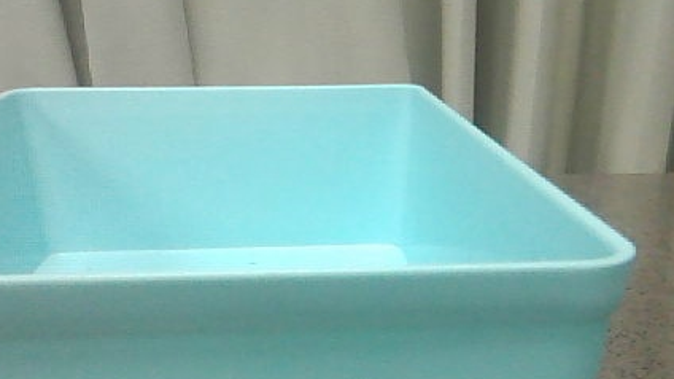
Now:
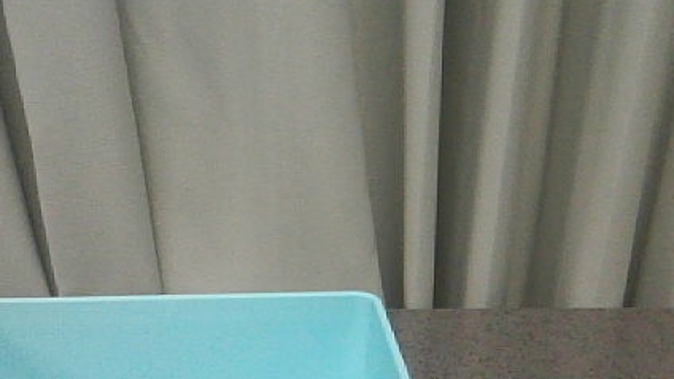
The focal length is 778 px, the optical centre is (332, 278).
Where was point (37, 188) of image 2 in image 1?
[86, 49]
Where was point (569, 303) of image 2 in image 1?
[611, 173]
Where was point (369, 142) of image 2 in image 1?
[407, 4]
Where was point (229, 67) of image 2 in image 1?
out of view
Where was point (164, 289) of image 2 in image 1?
hidden
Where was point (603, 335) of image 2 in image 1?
[646, 189]
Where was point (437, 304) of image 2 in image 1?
hidden
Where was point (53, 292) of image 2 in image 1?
hidden
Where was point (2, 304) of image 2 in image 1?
[59, 93]
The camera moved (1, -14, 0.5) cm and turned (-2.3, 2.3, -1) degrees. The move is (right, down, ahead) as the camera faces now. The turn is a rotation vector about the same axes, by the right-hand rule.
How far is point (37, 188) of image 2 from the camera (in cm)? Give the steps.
In image 1: (86, 49)
Lens distortion: small
Without the rotation = (86, 49) rotated by (2.3, -2.3, 1) degrees = (52, 7)
Disparity in y = 7 − 188 = -181 px
Pixels from centre = 7 − 278 = -271 px
Depth = (focal length × move down − pixels from centre × move ahead) / disparity = (778 × (-14) − (-271) × 0.5) / (-181) = (-10892 − (-135.5)) / (-181) = -10756.5 / (-181) = 59.4 cm
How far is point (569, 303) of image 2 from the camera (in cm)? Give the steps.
In image 1: (611, 173)
Lens distortion: small
Without the rotation = (611, 173) rotated by (2.3, -2.3, 1) degrees = (580, 147)
Disparity in y = 147 − 303 = -156 px
Pixels from centre = 147 − 278 = -131 px
Depth = (focal length × move down − pixels from centre × move ahead) / disparity = (778 × (-14) − (-131) × 0.5) / (-156) = (-10892 − (-65.5)) / (-156) = -10826.5 / (-156) = 69.4 cm
